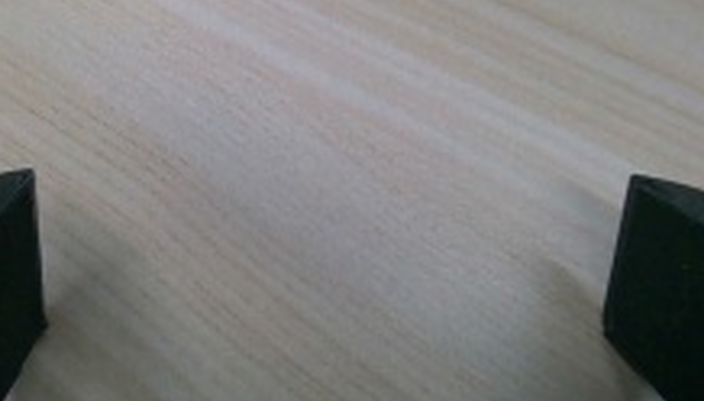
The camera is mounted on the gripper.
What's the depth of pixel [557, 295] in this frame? 11.0 cm
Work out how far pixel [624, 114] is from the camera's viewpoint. 12.6 cm
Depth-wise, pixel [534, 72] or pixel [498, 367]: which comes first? pixel [498, 367]
